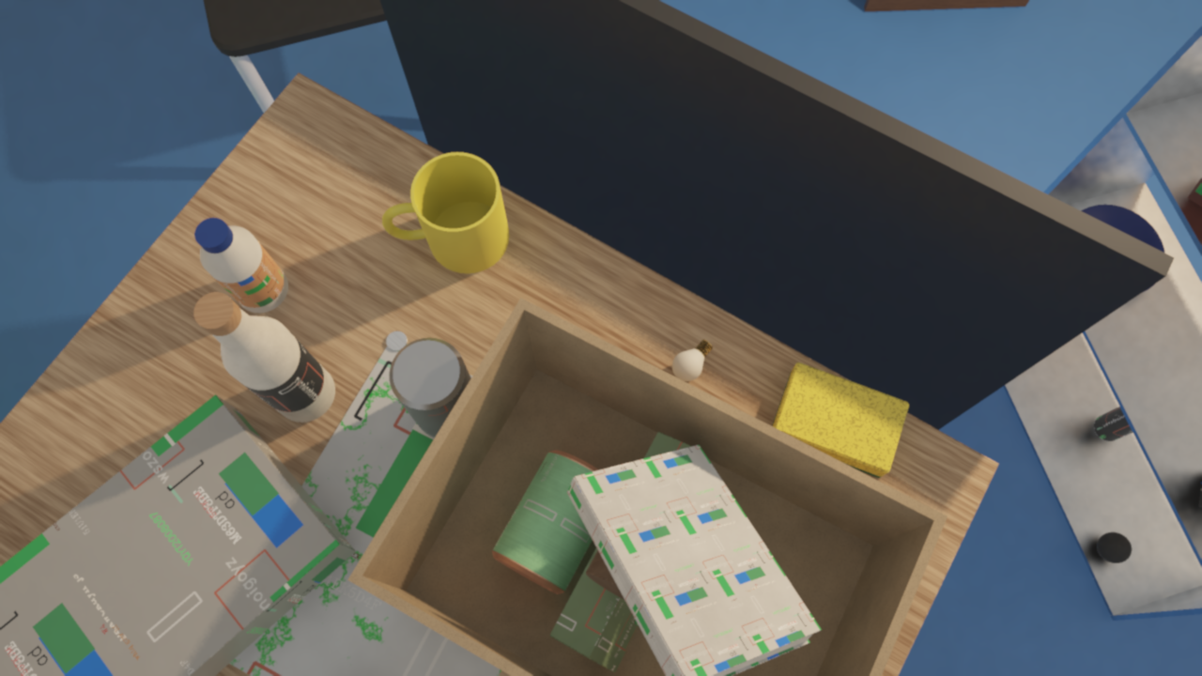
Please compute the straight-line distance between the mug seen at (x=454, y=205) and the bulb seen at (x=691, y=361). In millimeters, please. Answer in JSON.
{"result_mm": 308}
The bottle seen at (x=267, y=359) to the can seen at (x=428, y=381), how far, in millimeters? Answer in JSON.
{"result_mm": 134}
Find the depth of the spot at pixel (x=464, y=157). In millimeters, please. Answer in JSON.
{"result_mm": 898}
Camera distance of the can seen at (x=428, y=381), in millimeters? Answer in JSON.
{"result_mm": 795}
